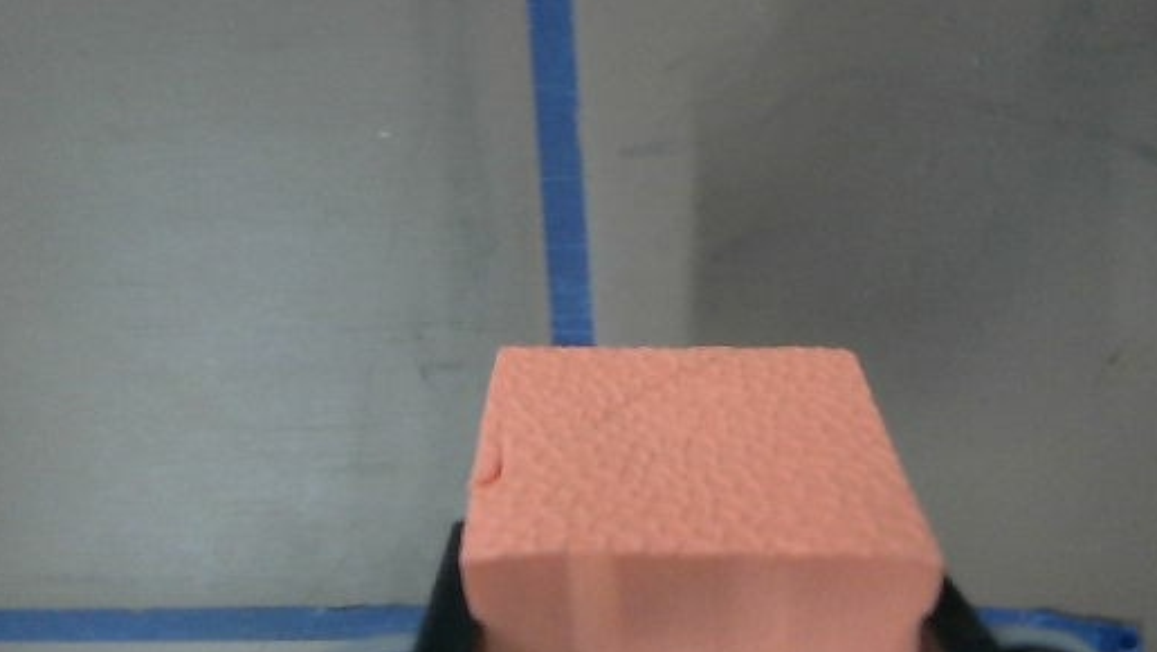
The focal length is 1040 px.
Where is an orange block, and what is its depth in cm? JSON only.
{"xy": [699, 549], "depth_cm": 11.9}
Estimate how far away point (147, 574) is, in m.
0.264
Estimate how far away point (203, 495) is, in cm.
25.8
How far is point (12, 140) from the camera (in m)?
0.240
